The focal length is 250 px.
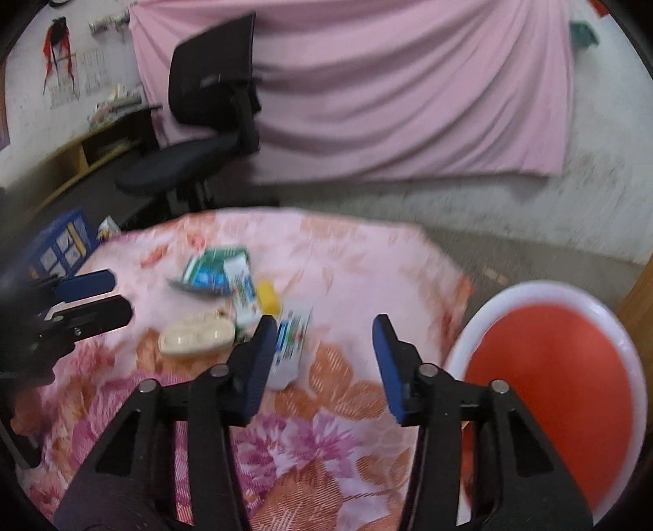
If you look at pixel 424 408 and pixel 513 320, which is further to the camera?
pixel 513 320

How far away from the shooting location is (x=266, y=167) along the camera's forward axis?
1005 mm

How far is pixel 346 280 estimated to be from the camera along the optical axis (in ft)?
0.696

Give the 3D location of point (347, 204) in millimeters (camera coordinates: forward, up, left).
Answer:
(1122, 254, -115)

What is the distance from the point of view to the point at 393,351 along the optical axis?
0.089 metres

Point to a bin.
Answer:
(543, 294)

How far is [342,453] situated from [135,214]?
1551 mm

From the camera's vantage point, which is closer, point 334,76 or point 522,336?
point 522,336

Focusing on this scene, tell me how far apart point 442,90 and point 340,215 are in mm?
726

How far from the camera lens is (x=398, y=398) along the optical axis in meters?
0.070

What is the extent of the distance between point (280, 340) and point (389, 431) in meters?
0.094

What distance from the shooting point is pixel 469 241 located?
99.8 cm

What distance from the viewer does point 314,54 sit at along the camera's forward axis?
2.194 ft

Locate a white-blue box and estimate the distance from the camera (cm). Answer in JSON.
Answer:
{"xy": [292, 343], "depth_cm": 16.3}

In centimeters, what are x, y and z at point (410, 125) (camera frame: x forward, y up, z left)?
(76.8, 48.7, -31.8)

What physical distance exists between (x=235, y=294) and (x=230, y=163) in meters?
0.989

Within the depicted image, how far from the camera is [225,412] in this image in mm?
61

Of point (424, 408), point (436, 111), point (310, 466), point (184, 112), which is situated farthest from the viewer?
point (184, 112)

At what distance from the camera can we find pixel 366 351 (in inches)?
6.04
